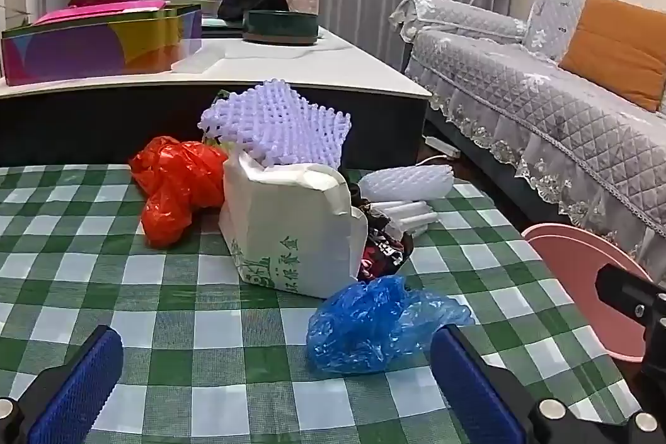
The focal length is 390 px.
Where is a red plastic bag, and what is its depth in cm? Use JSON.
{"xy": [177, 176], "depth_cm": 29.5}
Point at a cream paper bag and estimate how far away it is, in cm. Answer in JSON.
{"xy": [293, 230], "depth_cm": 24.3}
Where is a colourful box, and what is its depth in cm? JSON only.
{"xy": [150, 39], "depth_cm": 38.4}
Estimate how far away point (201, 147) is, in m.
0.312
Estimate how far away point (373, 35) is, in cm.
206.6
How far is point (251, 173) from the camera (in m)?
0.241
